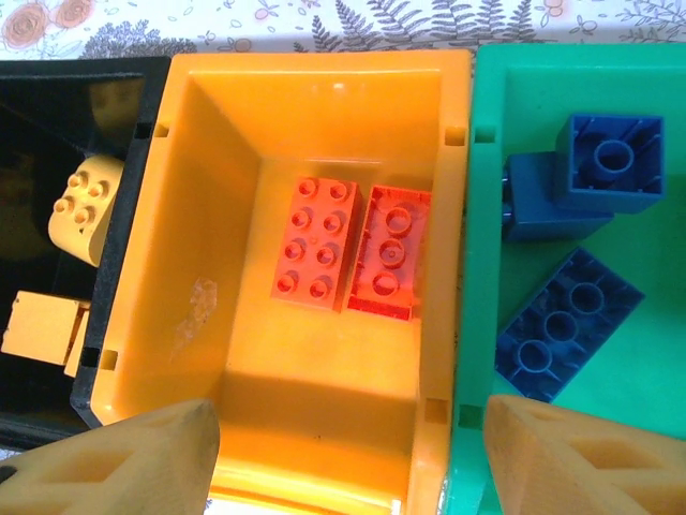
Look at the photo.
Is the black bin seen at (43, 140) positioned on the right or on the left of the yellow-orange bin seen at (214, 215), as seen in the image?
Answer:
left
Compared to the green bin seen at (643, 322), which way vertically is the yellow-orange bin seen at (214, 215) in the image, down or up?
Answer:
up
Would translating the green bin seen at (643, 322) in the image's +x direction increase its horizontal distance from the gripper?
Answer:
yes
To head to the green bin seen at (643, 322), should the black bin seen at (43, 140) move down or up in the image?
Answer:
down
